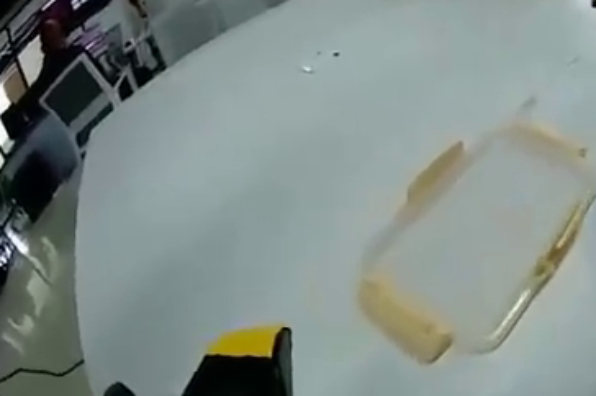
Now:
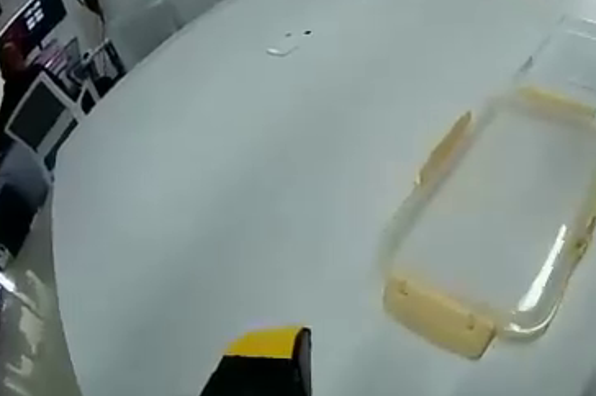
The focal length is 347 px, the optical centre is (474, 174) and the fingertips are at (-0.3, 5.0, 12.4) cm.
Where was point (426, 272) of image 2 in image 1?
[402, 282]
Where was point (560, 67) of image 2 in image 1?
[561, 107]
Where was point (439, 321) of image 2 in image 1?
[401, 324]
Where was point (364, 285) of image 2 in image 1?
[343, 287]
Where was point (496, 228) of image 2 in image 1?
[472, 249]
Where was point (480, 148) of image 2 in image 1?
[470, 176]
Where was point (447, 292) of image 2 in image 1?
[415, 300]
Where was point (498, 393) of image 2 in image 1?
out of view
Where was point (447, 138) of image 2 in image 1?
[436, 164]
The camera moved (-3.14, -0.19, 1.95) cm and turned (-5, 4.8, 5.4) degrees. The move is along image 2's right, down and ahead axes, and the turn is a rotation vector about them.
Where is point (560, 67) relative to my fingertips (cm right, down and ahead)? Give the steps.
Same point in image 1: (561, 107)
Lens distortion: small
Corrected for the turn = (561, 107) rotated by (5, -4.8, -5.4) degrees = (524, 70)
Parallax in x = 524 − 560 = -36 px
Pixels from centre = 524 − 474 = 50 px
Depth = (focal length × move right − pixels from centre × move ahead) ÷ parallax = (347 × (-3.14) − 50 × 1.95) ÷ (-36) = (-1089.58 − 97.5) ÷ (-36) = -1187.08 ÷ (-36) = 33.0 cm
Right of the camera ≈ 8.7 cm
Down from the camera ≈ -10.7 cm
From the fingertips = (right, down, depth) − fingertips = (8.7, -10.7, 33.0) − (-0.3, 5.0, 12.4) = (9.0, -15.7, 20.6) cm
Between the fingers? no
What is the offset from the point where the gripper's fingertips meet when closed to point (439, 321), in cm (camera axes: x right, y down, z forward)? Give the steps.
Same point in image 1: (401, 324)
Lens distortion: large, but it has little effect on this depth
Corrected for the turn = (401, 324) rotated by (5, -4.8, -5.4) degrees = (386, 299)
Parallax in x = 386 − 439 = -53 px
Pixels from centre = 386 − 474 = -88 px
Depth = (focal length × move right − pixels from centre × move ahead) ÷ parallax = (347 × (-3.14) − (-88) × 1.95) ÷ (-53) = (-1089.58 − (-171.6)) ÷ (-53) = -917.98 ÷ (-53) = 17.3 cm
Right of the camera ≈ -1.8 cm
Down from the camera ≈ 7.9 cm
From the fingertips = (right, down, depth) − fingertips = (-1.8, 7.9, 17.3) − (-0.3, 5.0, 12.4) = (-1.5, 2.9, 4.9) cm
Between the fingers? no
